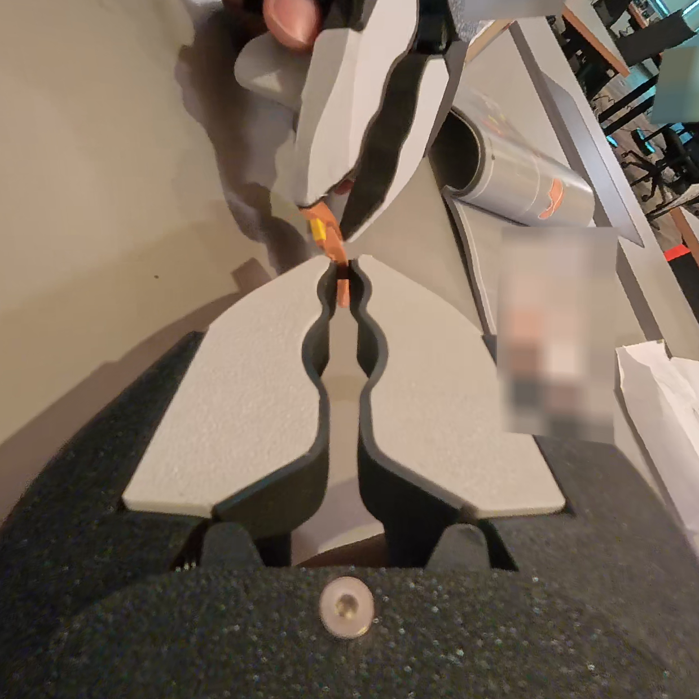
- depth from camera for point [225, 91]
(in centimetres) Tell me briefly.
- Close to 20 cm.
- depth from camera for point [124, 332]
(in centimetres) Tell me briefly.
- Close to 14 cm.
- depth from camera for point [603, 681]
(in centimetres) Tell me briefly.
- Close to 5 cm.
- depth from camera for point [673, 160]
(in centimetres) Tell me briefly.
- Close to 367 cm.
